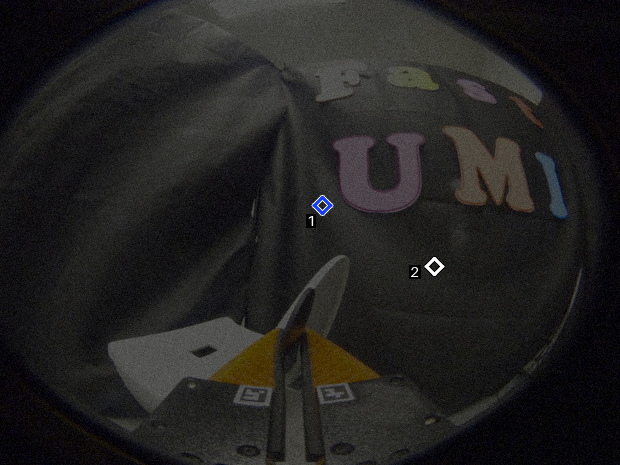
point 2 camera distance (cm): 49.1
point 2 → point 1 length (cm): 42.5
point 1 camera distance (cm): 69.8
